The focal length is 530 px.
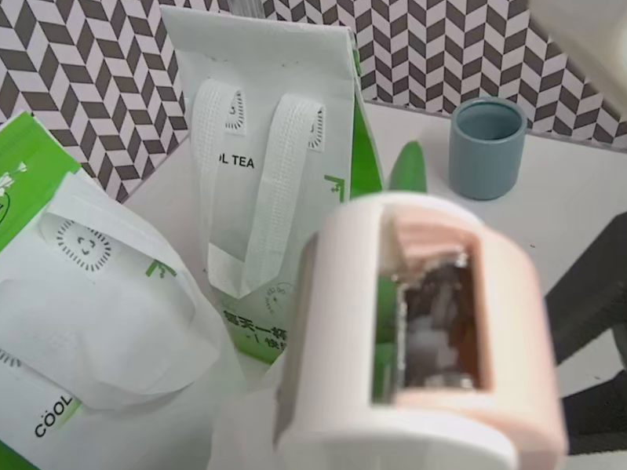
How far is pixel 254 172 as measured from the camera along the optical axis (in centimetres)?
33.3

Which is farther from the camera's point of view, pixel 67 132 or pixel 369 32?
pixel 369 32

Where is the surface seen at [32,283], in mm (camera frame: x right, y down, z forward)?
(-118, 21, 231)

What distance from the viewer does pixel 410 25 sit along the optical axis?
2.224ft

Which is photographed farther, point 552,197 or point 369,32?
point 369,32

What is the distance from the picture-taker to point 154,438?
26.1 centimetres

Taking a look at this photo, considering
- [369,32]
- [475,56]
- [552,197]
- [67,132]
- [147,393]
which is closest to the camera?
[147,393]

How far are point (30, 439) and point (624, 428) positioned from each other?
0.220 metres

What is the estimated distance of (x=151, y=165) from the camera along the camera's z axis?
681 millimetres

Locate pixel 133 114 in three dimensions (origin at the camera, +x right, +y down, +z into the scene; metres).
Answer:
(-0.208, -0.129, 0.640)

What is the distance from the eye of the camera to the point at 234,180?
0.342m

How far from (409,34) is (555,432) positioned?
68.5cm

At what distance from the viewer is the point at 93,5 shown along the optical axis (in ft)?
1.852

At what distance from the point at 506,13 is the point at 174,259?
51.6 centimetres

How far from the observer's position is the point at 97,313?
24.6 centimetres

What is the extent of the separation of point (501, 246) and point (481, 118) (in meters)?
0.503

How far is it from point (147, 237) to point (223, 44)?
11.7cm

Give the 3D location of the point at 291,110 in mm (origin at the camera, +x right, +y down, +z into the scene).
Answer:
(-10, -66, 307)

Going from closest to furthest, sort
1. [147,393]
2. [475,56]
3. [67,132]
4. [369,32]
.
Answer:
[147,393] < [67,132] < [475,56] < [369,32]

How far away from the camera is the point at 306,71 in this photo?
0.971 feet

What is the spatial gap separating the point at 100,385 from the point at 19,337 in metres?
0.039

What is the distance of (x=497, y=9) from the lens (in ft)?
2.017

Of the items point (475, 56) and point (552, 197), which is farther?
point (475, 56)
